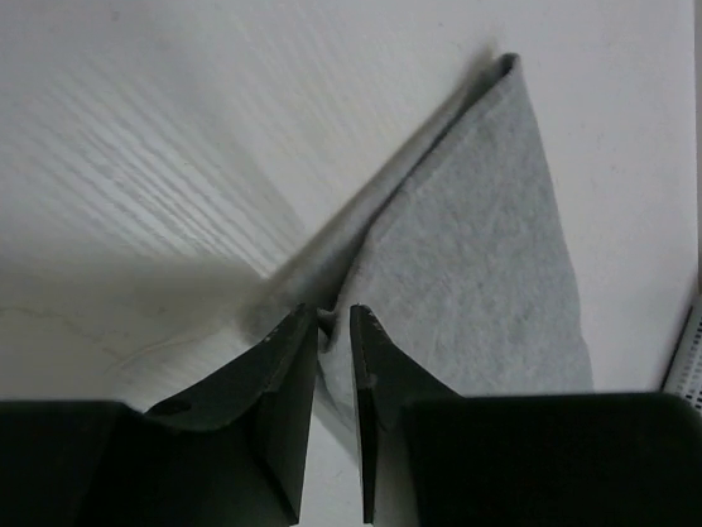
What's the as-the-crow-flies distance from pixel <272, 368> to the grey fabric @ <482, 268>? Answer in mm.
Approximately 176 millimetres.
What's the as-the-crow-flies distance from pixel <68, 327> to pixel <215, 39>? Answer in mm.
Approximately 83 millimetres.
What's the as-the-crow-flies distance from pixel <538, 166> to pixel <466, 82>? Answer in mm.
Approximately 79 millimetres.
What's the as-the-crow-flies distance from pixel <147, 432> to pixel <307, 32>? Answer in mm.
Approximately 140 millimetres.
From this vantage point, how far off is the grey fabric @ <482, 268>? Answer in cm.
Approximately 24.8 centimetres.
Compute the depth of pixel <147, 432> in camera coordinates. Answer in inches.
Approximately 1.5 inches.
